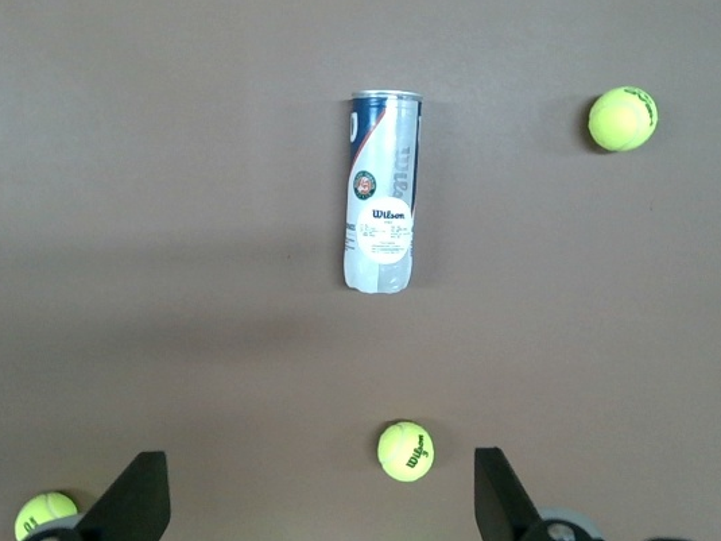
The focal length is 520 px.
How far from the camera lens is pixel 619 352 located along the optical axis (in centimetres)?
65.1

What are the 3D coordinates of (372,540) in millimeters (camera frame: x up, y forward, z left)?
(-364, 703, -16)

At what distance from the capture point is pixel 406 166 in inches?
20.98

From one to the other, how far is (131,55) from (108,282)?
26.5 centimetres

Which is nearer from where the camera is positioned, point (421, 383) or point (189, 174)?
point (189, 174)

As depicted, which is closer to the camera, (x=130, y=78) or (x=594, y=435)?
(x=130, y=78)

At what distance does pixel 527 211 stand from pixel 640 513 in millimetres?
441

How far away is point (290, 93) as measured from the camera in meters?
0.585

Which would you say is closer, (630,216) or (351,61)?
(351,61)

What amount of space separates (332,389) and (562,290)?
1.013ft

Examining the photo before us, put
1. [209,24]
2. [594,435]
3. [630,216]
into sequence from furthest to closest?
1. [594,435]
2. [630,216]
3. [209,24]

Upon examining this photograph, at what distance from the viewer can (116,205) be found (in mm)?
609

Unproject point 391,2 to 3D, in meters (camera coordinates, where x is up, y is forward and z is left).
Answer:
(0.294, 0.566, -0.034)

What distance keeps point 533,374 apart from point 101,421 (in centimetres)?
55.3

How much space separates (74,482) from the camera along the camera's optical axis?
682 millimetres

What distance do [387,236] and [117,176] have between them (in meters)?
0.326

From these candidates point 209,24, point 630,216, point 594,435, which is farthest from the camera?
point 594,435

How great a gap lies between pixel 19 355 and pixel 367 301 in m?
0.441

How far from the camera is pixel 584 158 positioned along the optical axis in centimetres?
60.2

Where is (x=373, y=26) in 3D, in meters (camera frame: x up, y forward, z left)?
(0.269, 0.571, -0.015)

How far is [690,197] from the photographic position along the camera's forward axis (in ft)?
2.006

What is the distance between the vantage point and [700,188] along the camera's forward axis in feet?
1.999

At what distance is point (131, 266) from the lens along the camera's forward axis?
0.624m
